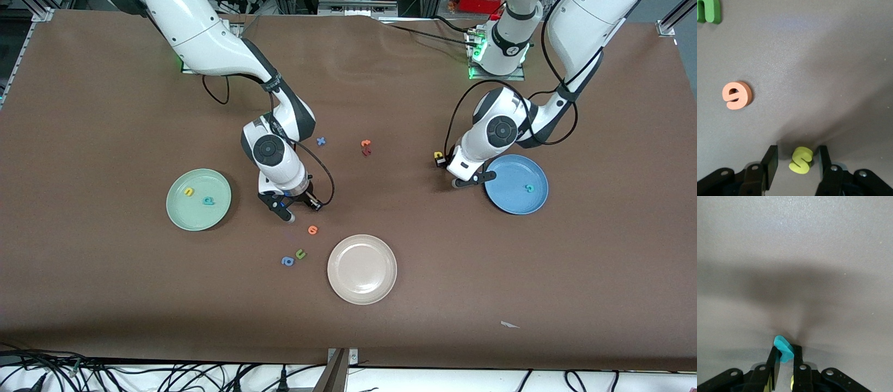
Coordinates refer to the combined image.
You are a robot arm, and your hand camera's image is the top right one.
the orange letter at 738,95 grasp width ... 27 mm
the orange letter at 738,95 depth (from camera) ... 149 mm
